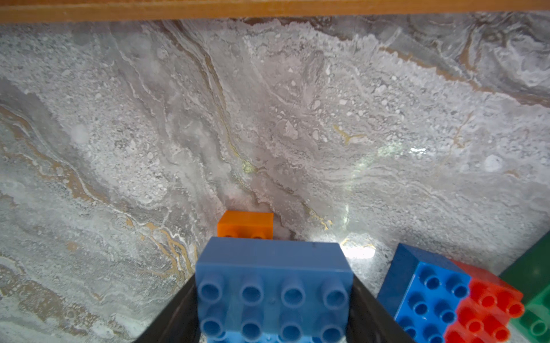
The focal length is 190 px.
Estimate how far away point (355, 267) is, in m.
0.131
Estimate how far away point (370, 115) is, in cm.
11.5
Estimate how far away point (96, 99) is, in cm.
11.9
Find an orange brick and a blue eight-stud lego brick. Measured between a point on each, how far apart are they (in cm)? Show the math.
Orange brick: pixel (245, 223), depth ≈ 11.0 cm
Blue eight-stud lego brick: pixel (271, 260), depth ≈ 7.9 cm
Gap in the image plane ≈ 1.6 cm
Depth gap = 11.0 − 7.9 = 3.1 cm
Distance = √(gap in the image plane² + depth gap²) = √(1.6² + 3.1²) = 3.5 cm
